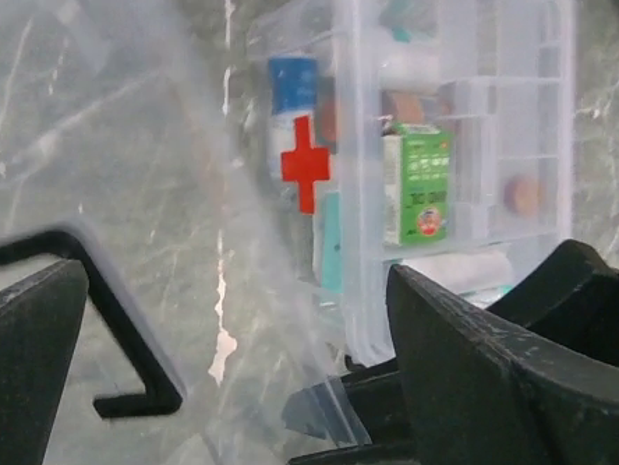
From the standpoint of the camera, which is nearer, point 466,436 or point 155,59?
point 466,436

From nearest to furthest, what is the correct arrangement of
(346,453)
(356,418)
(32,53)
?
1. (346,453)
2. (356,418)
3. (32,53)

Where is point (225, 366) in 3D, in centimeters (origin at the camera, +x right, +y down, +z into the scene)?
(-5.9, 9.3, 37.9)

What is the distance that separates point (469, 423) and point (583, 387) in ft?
0.094

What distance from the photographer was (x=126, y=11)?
1.031 feet

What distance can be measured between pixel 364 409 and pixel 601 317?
84mm

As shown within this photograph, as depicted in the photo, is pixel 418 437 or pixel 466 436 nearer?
pixel 466 436

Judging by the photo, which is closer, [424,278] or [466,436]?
[466,436]

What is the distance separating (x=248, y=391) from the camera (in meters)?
0.391

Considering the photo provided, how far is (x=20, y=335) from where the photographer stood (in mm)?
104

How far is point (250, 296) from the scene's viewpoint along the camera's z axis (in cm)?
38.3

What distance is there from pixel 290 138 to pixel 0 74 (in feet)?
0.560

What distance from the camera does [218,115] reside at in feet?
1.161

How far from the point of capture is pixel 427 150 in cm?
28.7

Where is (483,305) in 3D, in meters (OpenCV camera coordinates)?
(0.100, 0.042, 0.331)

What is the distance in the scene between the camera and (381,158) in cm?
27.6

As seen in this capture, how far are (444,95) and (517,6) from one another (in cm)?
7.5

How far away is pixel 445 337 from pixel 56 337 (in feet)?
0.282

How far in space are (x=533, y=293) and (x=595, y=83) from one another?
1.499 feet

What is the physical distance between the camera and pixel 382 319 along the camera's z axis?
28.8 centimetres

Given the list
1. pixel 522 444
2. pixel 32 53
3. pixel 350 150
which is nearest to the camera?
pixel 522 444

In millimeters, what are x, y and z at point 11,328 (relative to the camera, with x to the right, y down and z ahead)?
(-57, 18, 99)

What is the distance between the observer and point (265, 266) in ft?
1.266
